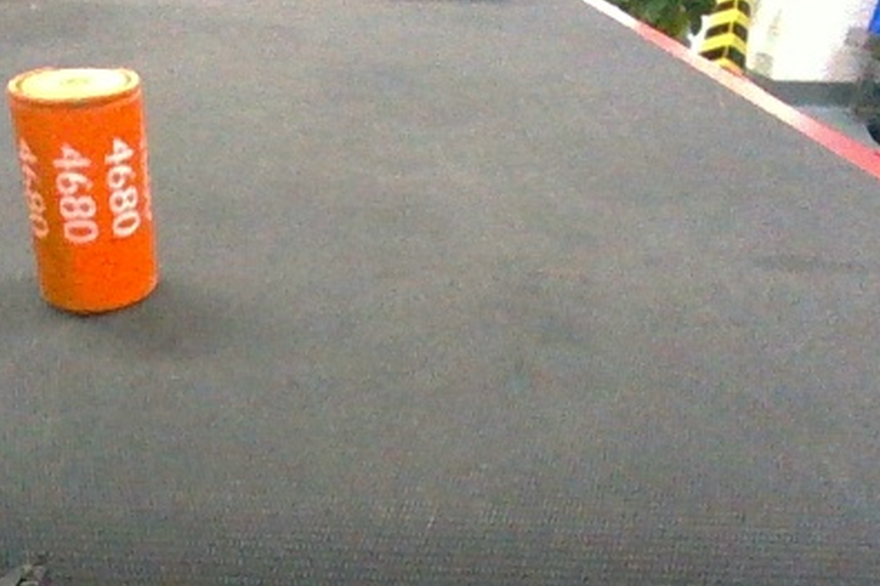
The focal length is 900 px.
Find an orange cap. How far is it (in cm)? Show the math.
Pixel: (85, 186)
Edges: (72, 70), (106, 311)
Size in the image = √((106 - 72)² + (311 - 70)²) = 243 px
True size ≈ 8.7 cm
Depth = focal length × true size / size in the image = 900 × 8.7 / 243 = 32.2 cm
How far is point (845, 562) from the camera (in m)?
0.240
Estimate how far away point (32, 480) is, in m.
0.258
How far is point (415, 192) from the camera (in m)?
0.476
